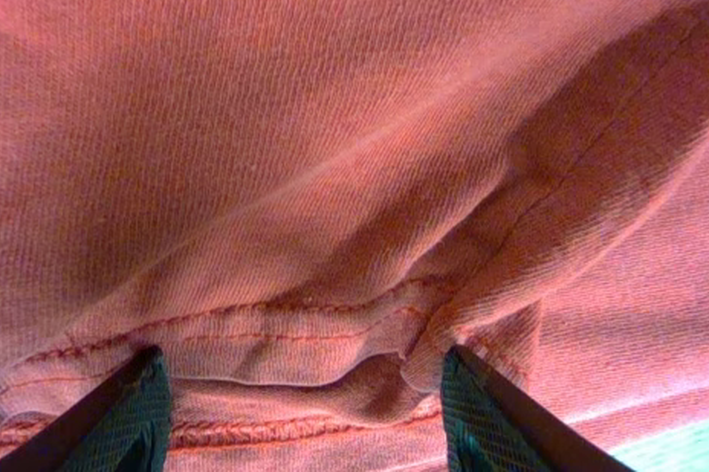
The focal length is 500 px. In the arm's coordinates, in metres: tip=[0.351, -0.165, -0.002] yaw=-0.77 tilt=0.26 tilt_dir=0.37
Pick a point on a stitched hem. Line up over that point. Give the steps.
Stitched hem: pixel (277, 365)
Going straight down, the gripper lands at: (304, 373)
Offset right in the picture: about -0.006 m
Offset up in the picture: about 0.003 m
Picture right, in the arm's axes = (cos(yaw), sin(yaw)) = (cos(-0.77), sin(-0.77)) = (0.718, -0.696)
Picture up, in the arm's axes = (-sin(yaw), cos(yaw)) = (0.696, 0.718)
Move = offset right * picture right + offset up * picture up = -0.006 * (0.718, -0.696) + 0.003 * (0.696, 0.718) = (-0.002, 0.006) m
Target = tip + move = (0.351, -0.165) + (-0.002, 0.006) = (0.349, -0.159) m
Distance to move = sqrt((-0.002)^2 + 0.006^2) = 0.006 m
Lined up before moving (within 0.02 m)? 0.006 < 0.02, so yes
